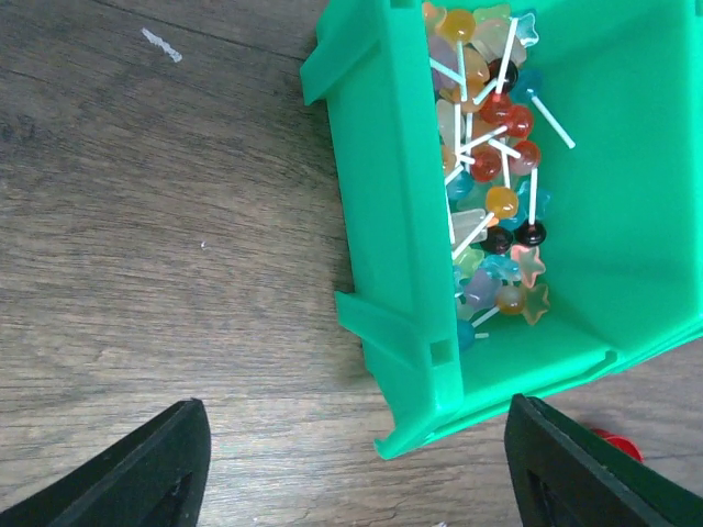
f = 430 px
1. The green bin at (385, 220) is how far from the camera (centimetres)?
Roughly 13.0 cm.
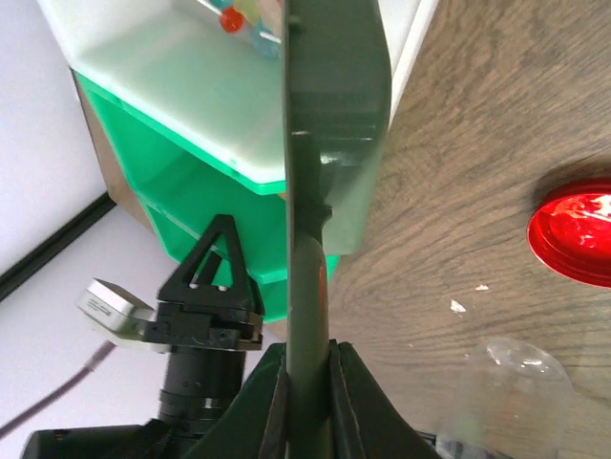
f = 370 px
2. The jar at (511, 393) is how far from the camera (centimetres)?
Roughly 32.3 cm.
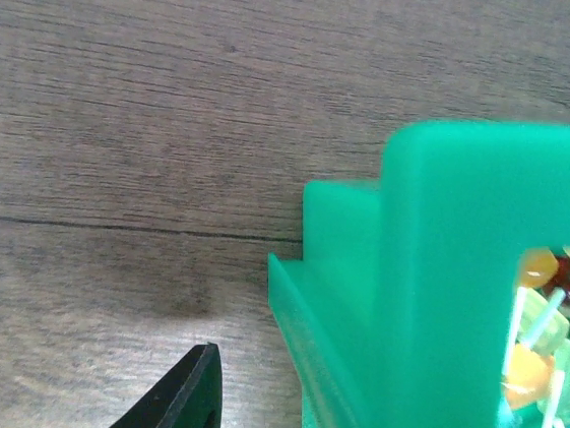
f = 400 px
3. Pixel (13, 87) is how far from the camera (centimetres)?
Roughly 9.3 cm.
